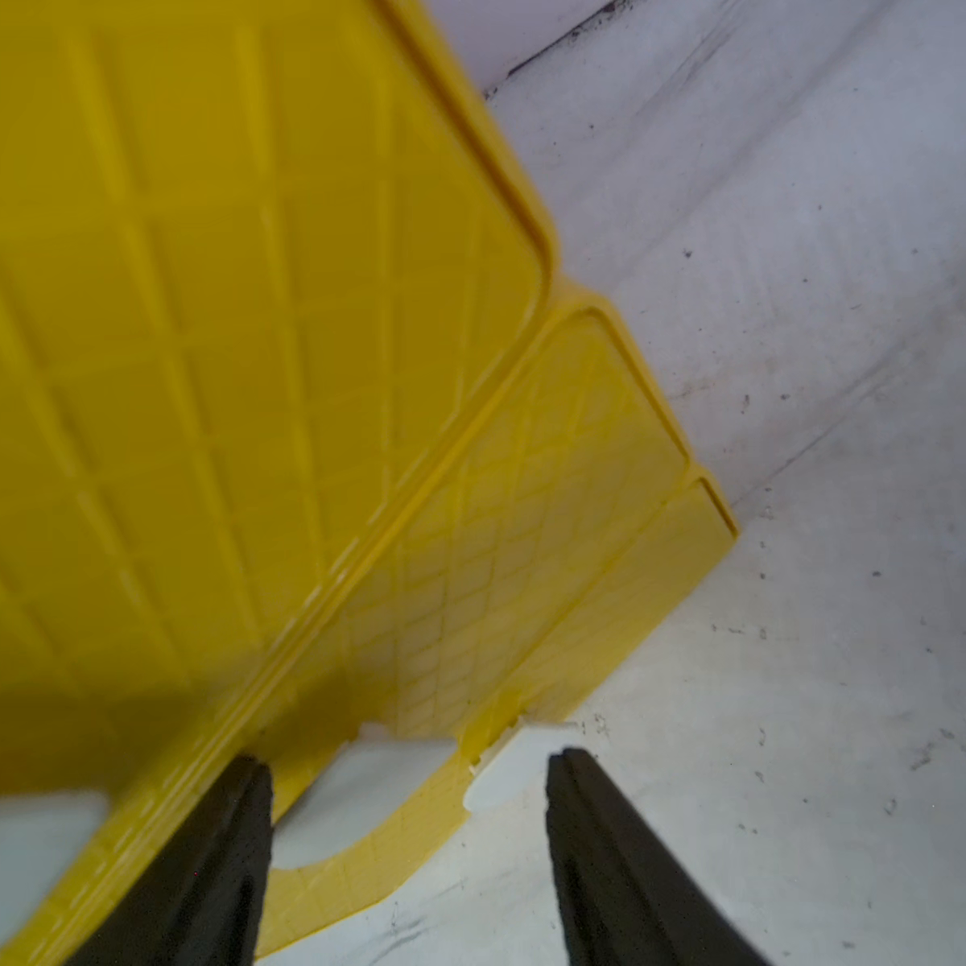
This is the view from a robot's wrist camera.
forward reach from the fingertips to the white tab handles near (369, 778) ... 7 millimetres
